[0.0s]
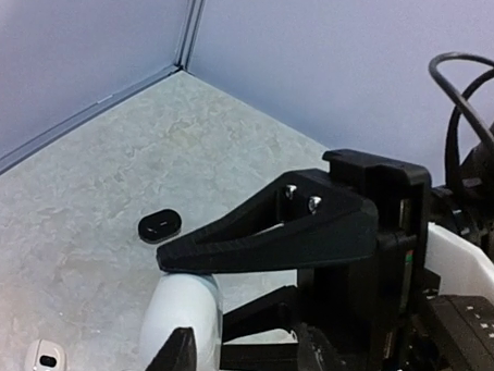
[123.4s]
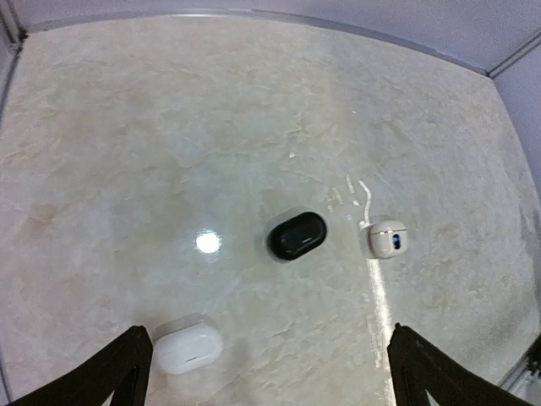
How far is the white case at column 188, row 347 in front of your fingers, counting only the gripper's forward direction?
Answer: ~0.089 metres
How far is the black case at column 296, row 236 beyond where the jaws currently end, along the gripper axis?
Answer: ~0.185 metres
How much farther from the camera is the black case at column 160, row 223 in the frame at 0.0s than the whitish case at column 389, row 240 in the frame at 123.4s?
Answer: 0.186 metres
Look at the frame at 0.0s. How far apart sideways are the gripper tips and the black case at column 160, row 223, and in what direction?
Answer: 0.121 metres left
